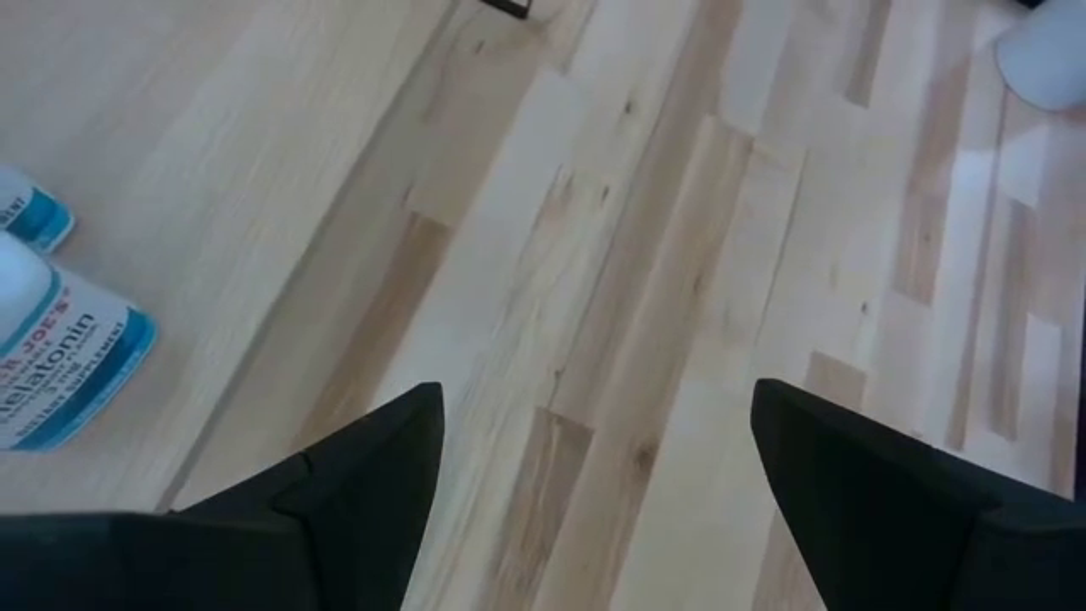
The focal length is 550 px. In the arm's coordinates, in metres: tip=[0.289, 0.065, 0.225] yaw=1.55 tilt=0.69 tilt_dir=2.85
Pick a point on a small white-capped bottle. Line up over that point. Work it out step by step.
Small white-capped bottle: pixel (77, 333)
Where the gripper would land: (480, 461)
Error right in the picture ≈ -0.122 m
Error up in the picture ≈ 0.022 m
Picture right, in the arm's axes = (cos(yaw), sin(yaw)) = (cos(1.55), sin(1.55)) = (0.021, 1.000)
Picture up, in the arm's axes = (-sin(yaw), cos(yaw)) = (-1.000, 0.021)
Move = error right * picture right + error up * picture up = -0.122 * (0.021, 1.000) + 0.022 * (-1.000, 0.021) = (-0.025, -0.122) m
Target = tip + move = (0.289, 0.065) + (-0.025, -0.122) = (0.264, -0.057) m
Length of the move = sqrt((-0.025)^2 + (-0.122)^2) = 0.125 m
Lined up already (within 0.02 m)? 0.125 >= 0.02, so no
